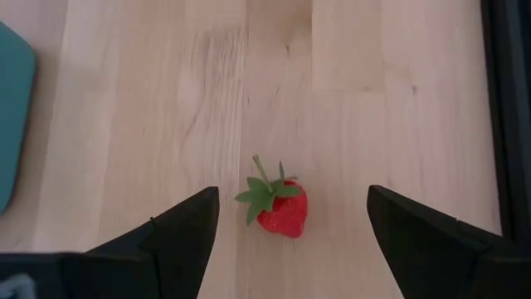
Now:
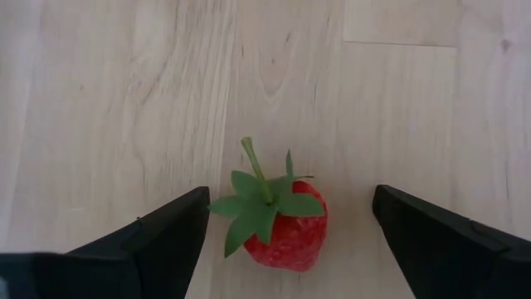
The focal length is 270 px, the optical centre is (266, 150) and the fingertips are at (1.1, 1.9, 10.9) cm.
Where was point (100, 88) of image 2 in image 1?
[157, 129]
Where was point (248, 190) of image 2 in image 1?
[257, 187]
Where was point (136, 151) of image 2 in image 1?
[183, 169]
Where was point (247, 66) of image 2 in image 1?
[252, 109]
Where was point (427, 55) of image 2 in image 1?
[366, 98]
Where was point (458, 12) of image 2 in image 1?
[383, 67]
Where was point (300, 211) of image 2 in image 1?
[288, 195]
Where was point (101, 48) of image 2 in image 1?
[156, 103]
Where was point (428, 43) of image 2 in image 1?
[366, 90]
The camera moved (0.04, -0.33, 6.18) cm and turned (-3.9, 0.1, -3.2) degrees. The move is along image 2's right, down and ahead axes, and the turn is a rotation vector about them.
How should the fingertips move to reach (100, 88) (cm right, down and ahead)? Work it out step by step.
Match in image 1: (157, 129)
Lens distortion: small
Corrected for the turn = (157, 129) rotated by (3.9, -0.1, 3.2) degrees = (157, 104)
Disparity in x = 157 - 100 = 57 px
Pixels from centre = 157 - 266 = -109 px
Depth = (focal length * move right - pixels from centre * move ahead) / disparity = (270 * 0.04 - (-109) * 6.18) / 57 = (10.8 - (-673.62)) / 57 = 684.42 / 57 = 12.0 cm
Right of the camera = (x - centre x) * depth / focal length = (100 - 266) * 12.0 / 270 = -7.4 cm
Down from the camera = (y - centre y) * depth / focal length = (88 - 150) * 12.0 / 270 = -2.8 cm
Offset = (right, down, depth) - fingertips = (-7.4, -2.8, 12.0) - (1.1, 1.9, 10.9) = (-8.5, -4.7, 1.1) cm
Would the fingertips close on that exact spot? no
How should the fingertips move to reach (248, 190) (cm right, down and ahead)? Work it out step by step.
Match in image 1: (257, 187)
Lens distortion: small
Corrected for the turn = (257, 187) rotated by (3.9, -0.1, 3.2) degrees = (255, 168)
Disparity in y = 168 - 190 = -22 px
Pixels from centre = 168 - 150 = 18 px
Depth = (focal length * move down - pixels from centre * move ahead) / disparity = (270 * (-0.33) - 18 * 6.18) / (-22) = (-89.1 - 111.24) / (-22) = -200.34 / (-22) = 9.1 cm
Right of the camera = (x - centre x) * depth / focal length = (248 - 266) * 9.1 / 270 = -0.6 cm
Down from the camera = (y - centre y) * depth / focal length = (190 - 150) * 9.1 / 270 = 1.3 cm
Offset = (right, down, depth) - fingertips = (-0.6, 1.3, 9.1) - (1.1, 1.9, 10.9) = (-1.7, -0.6, -1.8) cm
Would the fingertips close on that exact spot? maybe
